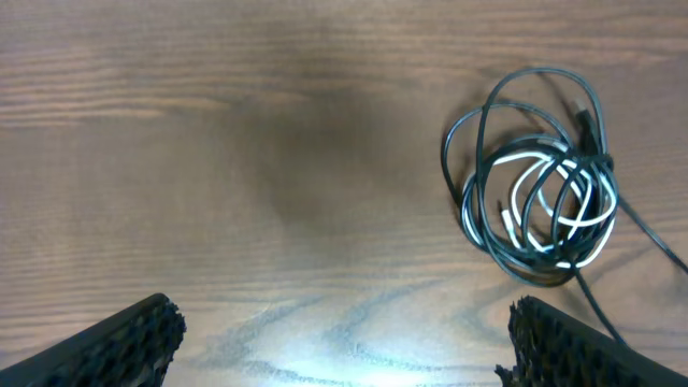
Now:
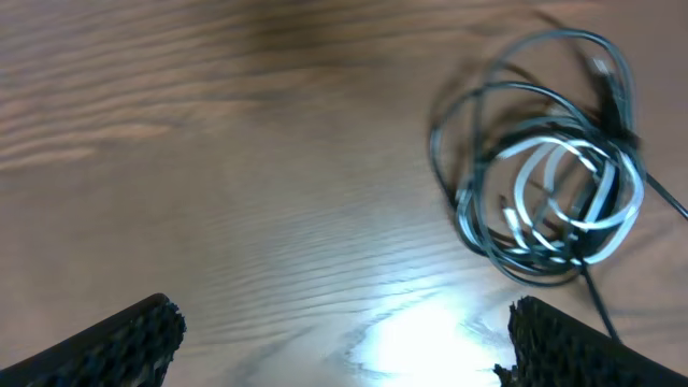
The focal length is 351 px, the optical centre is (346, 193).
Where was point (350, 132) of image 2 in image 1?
[377, 131]
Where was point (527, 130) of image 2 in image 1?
[522, 143]
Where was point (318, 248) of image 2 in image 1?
[336, 224]
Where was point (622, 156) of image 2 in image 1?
[601, 177]
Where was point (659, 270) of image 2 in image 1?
[639, 289]
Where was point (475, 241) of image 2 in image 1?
[476, 236]
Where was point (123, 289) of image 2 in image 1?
[151, 235]
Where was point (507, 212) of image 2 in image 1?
[505, 214]
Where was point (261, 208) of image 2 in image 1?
[293, 181]
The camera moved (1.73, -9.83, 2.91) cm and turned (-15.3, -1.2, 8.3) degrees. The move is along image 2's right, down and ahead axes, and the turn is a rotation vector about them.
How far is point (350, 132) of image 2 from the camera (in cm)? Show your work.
Match in image 1: (377, 131)
Lens distortion: small
Corrected for the turn = (377, 131) rotated by (15.3, 1.2, -8.3) degrees = (370, 22)
Parallax in y = 22 - 132 = -110 px
Pixels from centre = 22 - 193 = -171 px
Depth = (focal length × move down - pixels from centre × move ahead) / parallax = (351 × (-9.83) - (-171) × 2.91) / (-110) = (-3450.33 - (-497.61)) / (-110) = -2952.72 / (-110) = 26.8 cm
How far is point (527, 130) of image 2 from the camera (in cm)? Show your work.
Match in image 1: (522, 143)
Lens distortion: small
Corrected for the turn = (522, 143) rotated by (15.3, 1.2, -8.3) degrees = (530, 11)
Parallax in y = 11 - 130 = -119 px
Pixels from centre = 11 - 193 = -182 px
Depth = (focal length × move down - pixels from centre × move ahead) / parallax = (351 × (-9.83) - (-182) × 2.91) / (-119) = (-3450.33 - (-529.62)) / (-119) = -2920.71 / (-119) = 24.5 cm
